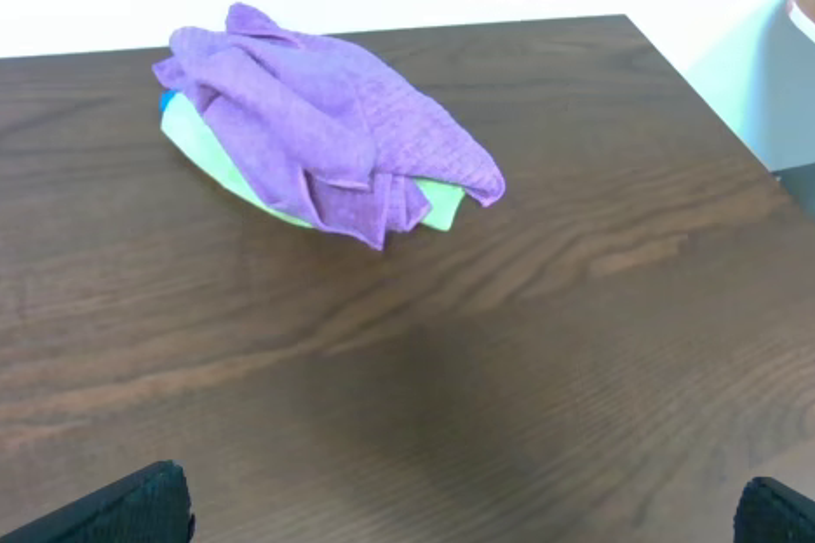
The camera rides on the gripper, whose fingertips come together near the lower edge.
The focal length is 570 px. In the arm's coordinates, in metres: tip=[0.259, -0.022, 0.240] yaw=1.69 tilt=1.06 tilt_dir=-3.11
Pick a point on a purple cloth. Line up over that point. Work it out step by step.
Purple cloth: pixel (328, 122)
Spot straight below the gripper: below the picture
Gap right in the picture ~ -0.067 m
Gap up in the picture ~ 0.290 m
Picture right, in the arm's axes = (cos(yaw), sin(yaw)) = (cos(1.69), sin(1.69)) = (-0.119, 0.993)
Picture up, in the arm's axes = (-sin(yaw), cos(yaw)) = (-0.993, -0.119)
Move = gap right * picture right + gap up * picture up = -0.067 * (-0.119, 0.993) + 0.290 * (-0.993, -0.119) = (-0.280, -0.101) m
New position = tip + move = (0.259, -0.022) + (-0.280, -0.101) = (-0.021, -0.123) m
Distance to move = sqrt((-0.280)**2 + (-0.101)**2) = 0.298 m
Lined up before moving (within 0.02 m)? 0.298 >= 0.02, so no
